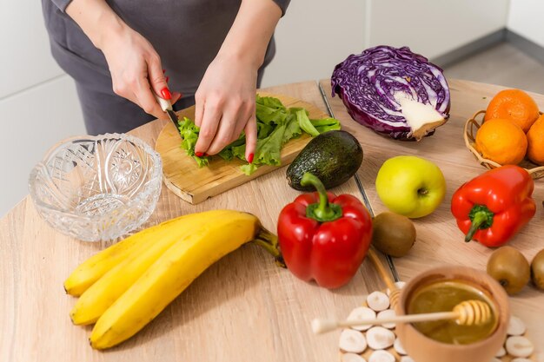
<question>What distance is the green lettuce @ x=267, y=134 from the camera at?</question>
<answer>111.5 centimeters</answer>
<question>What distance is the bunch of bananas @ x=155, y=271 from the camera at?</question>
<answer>89.9 centimeters</answer>
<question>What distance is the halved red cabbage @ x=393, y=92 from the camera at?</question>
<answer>110.5 centimeters</answer>
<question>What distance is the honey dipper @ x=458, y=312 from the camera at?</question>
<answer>79.4 centimeters</answer>
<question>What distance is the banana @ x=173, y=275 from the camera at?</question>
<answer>89.8 centimeters</answer>
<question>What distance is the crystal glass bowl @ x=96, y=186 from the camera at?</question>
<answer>107.2 centimeters</answer>
